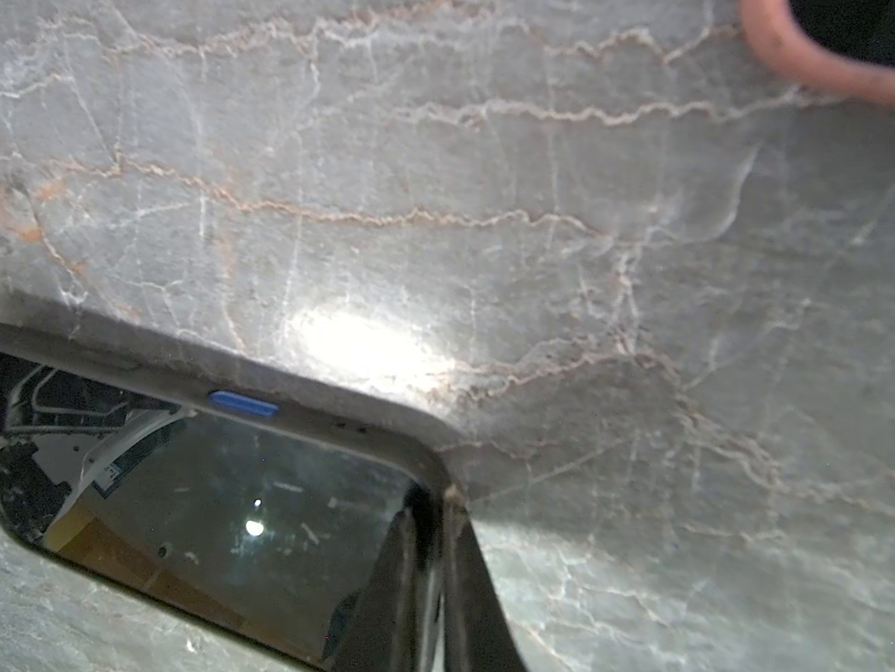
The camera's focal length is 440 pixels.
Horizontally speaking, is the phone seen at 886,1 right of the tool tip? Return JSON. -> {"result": true}
